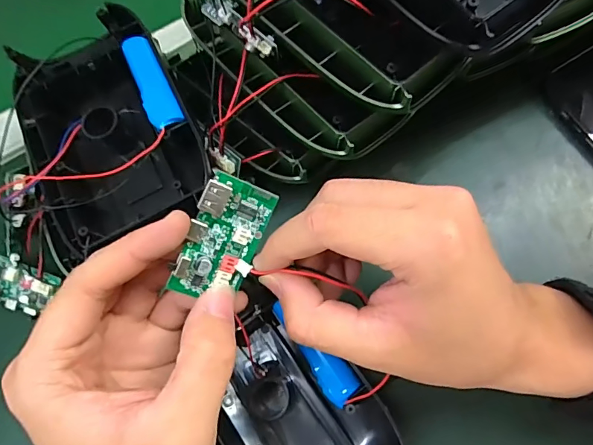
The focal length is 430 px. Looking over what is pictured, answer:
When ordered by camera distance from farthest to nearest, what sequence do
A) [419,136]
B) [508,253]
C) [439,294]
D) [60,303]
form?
[419,136]
[508,253]
[60,303]
[439,294]

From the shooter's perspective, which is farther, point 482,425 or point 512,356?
point 482,425

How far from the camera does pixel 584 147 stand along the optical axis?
29.7 cm

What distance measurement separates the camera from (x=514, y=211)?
0.295 m

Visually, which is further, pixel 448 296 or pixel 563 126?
pixel 563 126

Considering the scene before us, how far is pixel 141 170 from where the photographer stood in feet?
0.924

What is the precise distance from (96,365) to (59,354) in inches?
0.77

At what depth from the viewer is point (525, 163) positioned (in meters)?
0.304

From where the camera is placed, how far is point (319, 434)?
10.19 inches

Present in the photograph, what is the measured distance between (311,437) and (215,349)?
12.9 centimetres

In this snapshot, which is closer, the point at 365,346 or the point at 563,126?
the point at 365,346

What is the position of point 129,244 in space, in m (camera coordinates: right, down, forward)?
(-0.064, 0.008, 0.175)

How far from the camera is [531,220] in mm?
290

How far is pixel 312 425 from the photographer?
26.2cm

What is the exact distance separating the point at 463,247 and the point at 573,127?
0.222 meters

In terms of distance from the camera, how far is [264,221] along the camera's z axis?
196 millimetres

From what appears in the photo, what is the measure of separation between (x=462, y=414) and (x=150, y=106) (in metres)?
0.265

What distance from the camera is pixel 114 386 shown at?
0.201m

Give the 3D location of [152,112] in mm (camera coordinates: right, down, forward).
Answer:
(-82, -64, 258)

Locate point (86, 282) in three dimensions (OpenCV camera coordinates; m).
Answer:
(-0.079, 0.023, 0.174)

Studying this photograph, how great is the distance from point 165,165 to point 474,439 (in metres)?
0.257

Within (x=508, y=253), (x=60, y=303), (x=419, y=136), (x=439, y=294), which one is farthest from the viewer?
(x=419, y=136)

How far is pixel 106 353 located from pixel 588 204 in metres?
0.314
